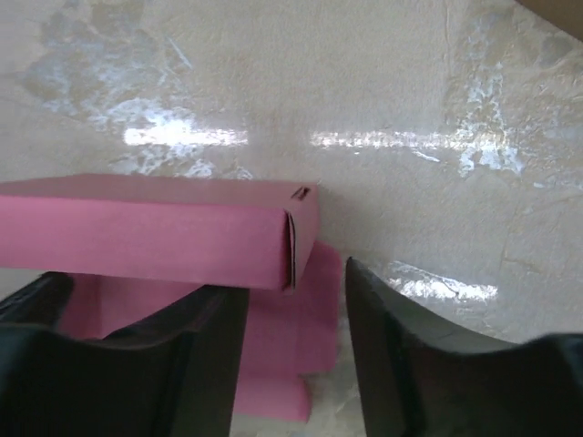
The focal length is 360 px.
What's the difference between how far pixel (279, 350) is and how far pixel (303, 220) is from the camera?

63 mm

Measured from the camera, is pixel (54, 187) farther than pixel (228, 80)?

nope

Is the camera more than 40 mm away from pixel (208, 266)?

yep

